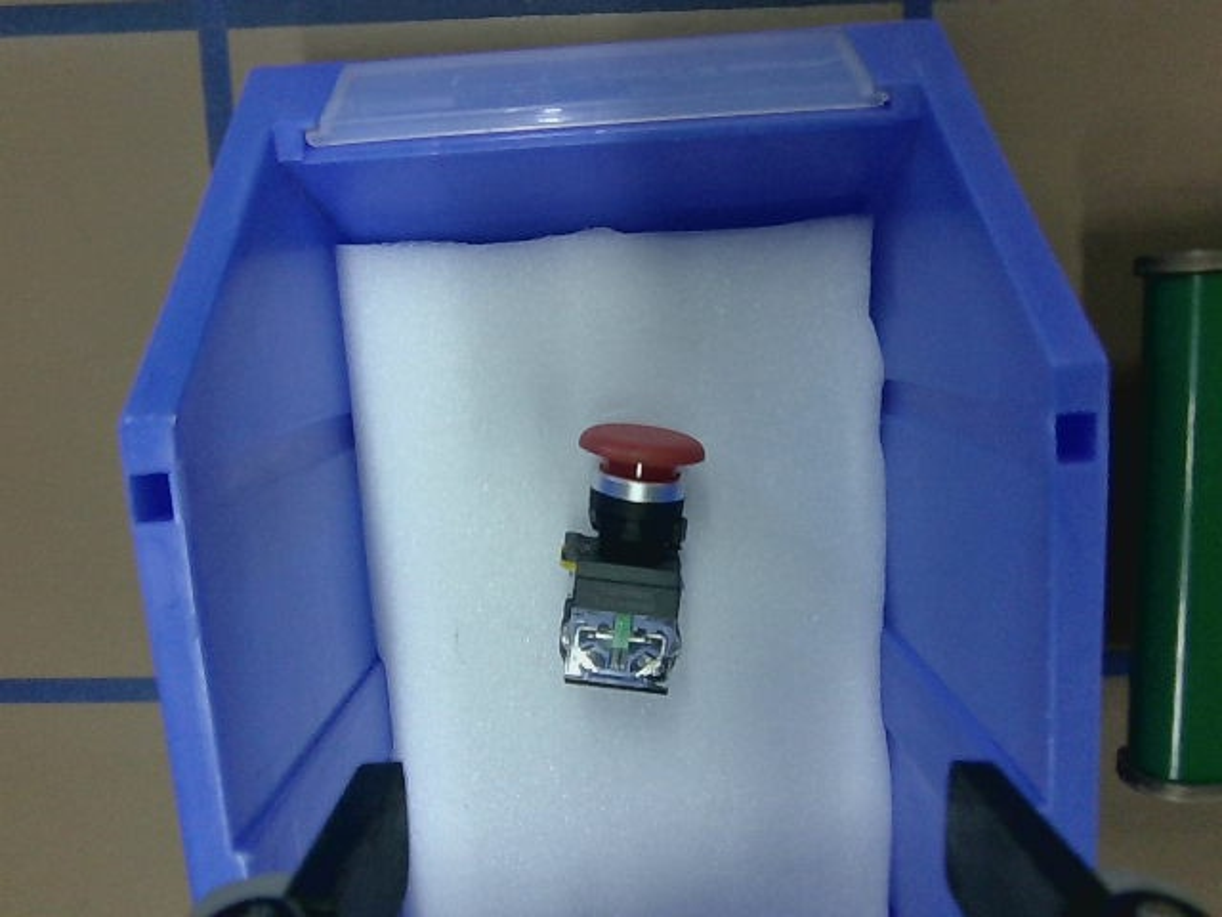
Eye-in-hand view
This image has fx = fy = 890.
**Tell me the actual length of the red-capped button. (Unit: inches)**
1.5

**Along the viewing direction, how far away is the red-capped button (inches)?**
10.4

